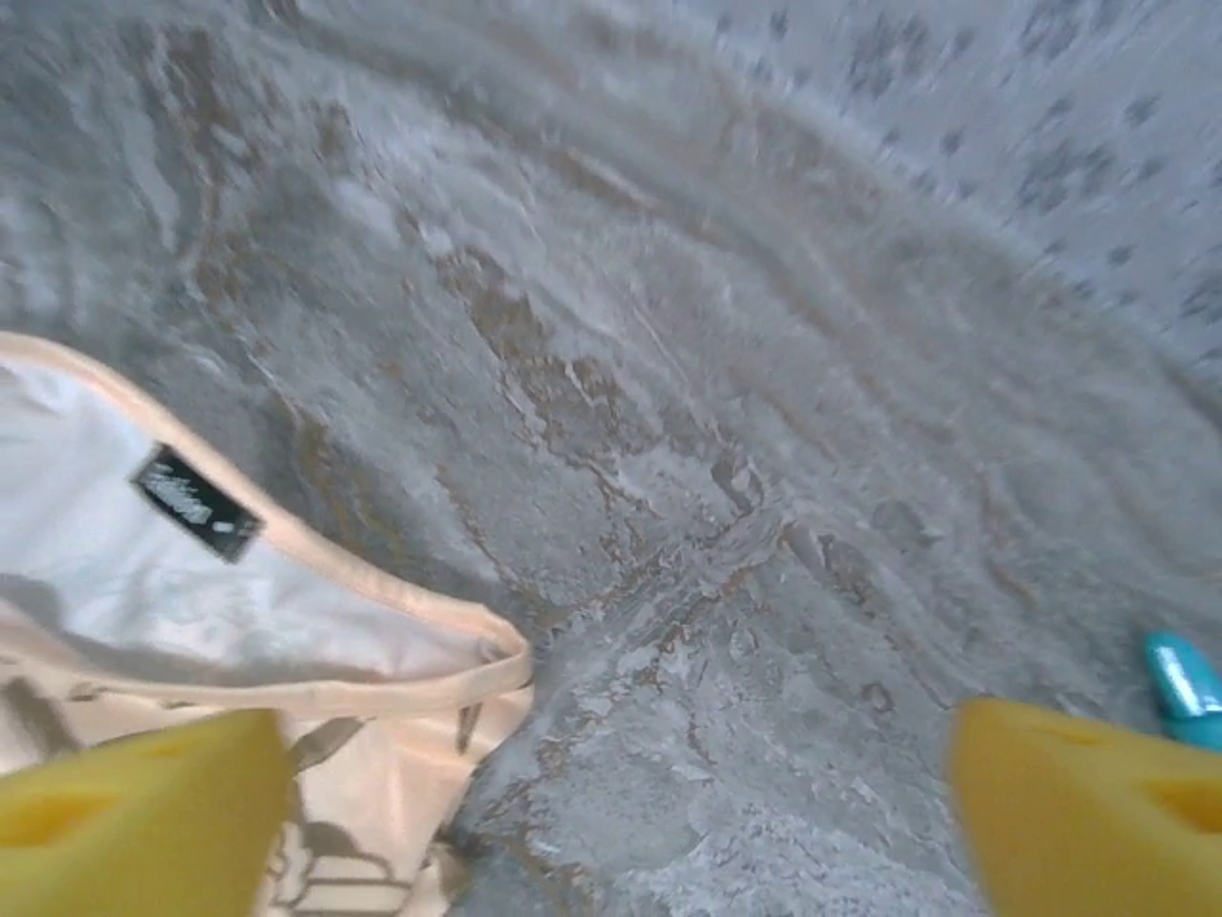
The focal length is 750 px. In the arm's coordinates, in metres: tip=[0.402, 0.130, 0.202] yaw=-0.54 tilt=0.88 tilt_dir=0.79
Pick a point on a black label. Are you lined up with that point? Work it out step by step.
Black label: pixel (172, 486)
Where the gripper would land if lowered vertically: (481, 766)
Error right in the image ≈ -0.100 m
Error up in the image ≈ 0.079 m
Image right, in the arm's axes = (cos(yaw), sin(yaw)) = (cos(-0.54), sin(-0.54)) = (0.858, -0.514)
Image up, in the arm's axes = (-sin(yaw), cos(yaw)) = (0.514, 0.858)
Move = error right · image right + error up · image up = -0.100 · (0.858, -0.514) + 0.079 · (0.514, 0.858) = (-0.045, 0.119) m
New position = tip + move = (0.402, 0.130) + (-0.045, 0.119) = (0.357, 0.249) m
Length of the move = √((-0.045)² + 0.119²) = 0.127 m
Lined up (within 0.02 m)? 0.127 ≥ 0.02, so no
